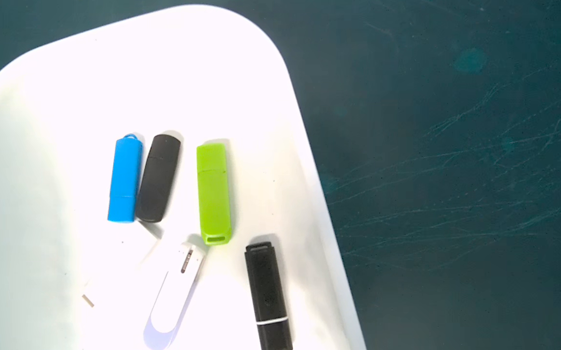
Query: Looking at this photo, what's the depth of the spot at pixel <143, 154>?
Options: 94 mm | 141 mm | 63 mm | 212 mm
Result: 212 mm
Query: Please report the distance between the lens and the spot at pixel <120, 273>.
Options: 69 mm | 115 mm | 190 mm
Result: 190 mm
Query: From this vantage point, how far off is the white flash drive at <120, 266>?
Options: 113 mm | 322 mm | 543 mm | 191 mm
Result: 191 mm
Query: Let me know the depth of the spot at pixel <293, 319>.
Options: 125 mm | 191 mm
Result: 191 mm
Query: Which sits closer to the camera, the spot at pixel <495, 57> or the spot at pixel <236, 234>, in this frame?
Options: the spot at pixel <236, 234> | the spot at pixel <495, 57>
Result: the spot at pixel <236, 234>
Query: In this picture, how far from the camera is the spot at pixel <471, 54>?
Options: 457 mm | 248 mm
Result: 248 mm
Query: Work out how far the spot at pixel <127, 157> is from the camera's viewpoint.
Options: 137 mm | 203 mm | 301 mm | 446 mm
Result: 203 mm
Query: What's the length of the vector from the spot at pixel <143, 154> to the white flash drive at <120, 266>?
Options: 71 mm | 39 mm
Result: 71 mm
